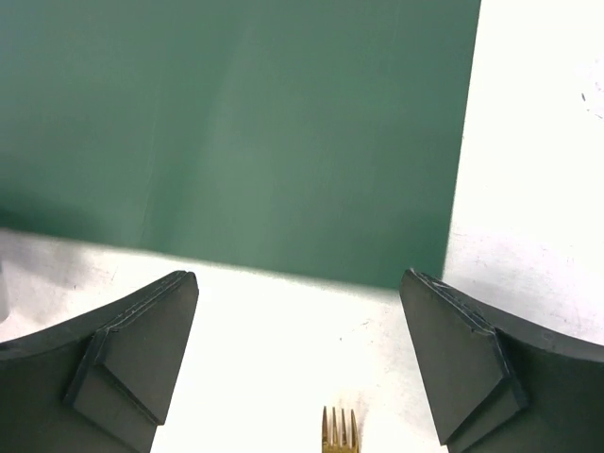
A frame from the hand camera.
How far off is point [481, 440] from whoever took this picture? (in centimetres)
It's roughly 8.4 cm from the lens.

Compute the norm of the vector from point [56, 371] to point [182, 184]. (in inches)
It's about 8.0 in.

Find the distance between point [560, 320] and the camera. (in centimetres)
It's roughly 20.8 cm from the lens.

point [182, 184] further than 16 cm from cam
Yes.

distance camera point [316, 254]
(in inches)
Estimated at 9.3 in.

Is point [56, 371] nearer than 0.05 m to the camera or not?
No.

